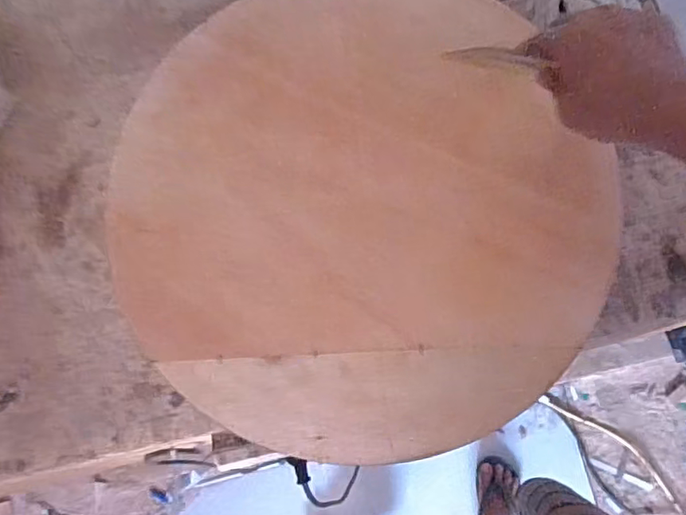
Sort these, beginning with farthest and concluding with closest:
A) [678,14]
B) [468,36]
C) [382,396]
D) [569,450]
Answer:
[569,450] → [678,14] → [468,36] → [382,396]

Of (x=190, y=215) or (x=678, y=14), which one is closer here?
(x=190, y=215)

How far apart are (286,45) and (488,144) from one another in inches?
8.66

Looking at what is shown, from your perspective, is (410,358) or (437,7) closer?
(410,358)

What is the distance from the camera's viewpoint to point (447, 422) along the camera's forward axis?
0.51 meters

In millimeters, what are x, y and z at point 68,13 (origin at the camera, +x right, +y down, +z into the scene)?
(-285, -256, 717)

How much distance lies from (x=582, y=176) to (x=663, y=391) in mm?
930

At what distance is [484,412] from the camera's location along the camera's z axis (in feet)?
1.66

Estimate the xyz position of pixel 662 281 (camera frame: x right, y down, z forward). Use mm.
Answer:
(333, 22, 544)

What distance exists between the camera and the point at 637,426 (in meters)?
1.20

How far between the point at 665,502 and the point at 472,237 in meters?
1.02

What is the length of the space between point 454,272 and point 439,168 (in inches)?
4.03

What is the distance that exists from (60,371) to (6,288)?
0.10 metres

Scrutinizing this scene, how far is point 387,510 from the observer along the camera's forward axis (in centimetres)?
123.5

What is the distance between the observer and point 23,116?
67.4 cm

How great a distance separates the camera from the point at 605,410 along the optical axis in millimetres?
1207

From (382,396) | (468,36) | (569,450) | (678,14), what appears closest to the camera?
(382,396)

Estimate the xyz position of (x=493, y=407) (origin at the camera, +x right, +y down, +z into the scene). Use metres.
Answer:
(0.141, 0.141, 0.506)

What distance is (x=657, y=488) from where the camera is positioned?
1.14m

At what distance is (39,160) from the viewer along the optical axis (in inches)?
26.32

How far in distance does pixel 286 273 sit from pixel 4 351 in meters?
0.30

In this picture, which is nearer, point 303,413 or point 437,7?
point 303,413

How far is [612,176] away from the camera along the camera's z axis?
0.52 metres
